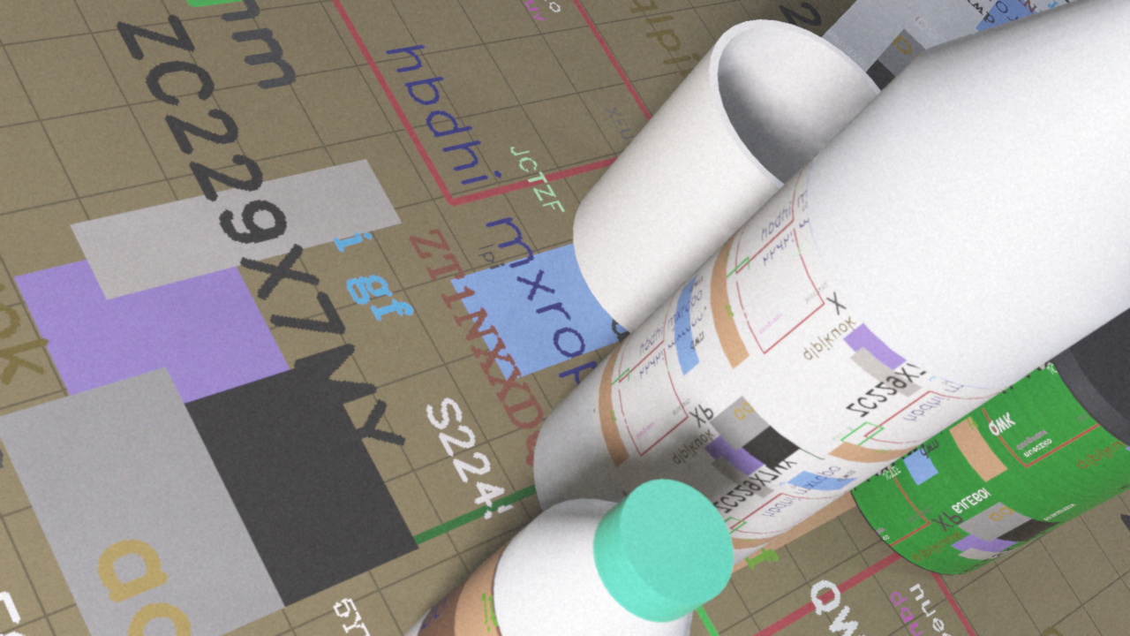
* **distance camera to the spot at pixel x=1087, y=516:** 570 mm
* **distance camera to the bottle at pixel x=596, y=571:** 328 mm
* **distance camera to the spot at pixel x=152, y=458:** 397 mm
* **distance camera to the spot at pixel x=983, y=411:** 458 mm
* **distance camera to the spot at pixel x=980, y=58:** 313 mm
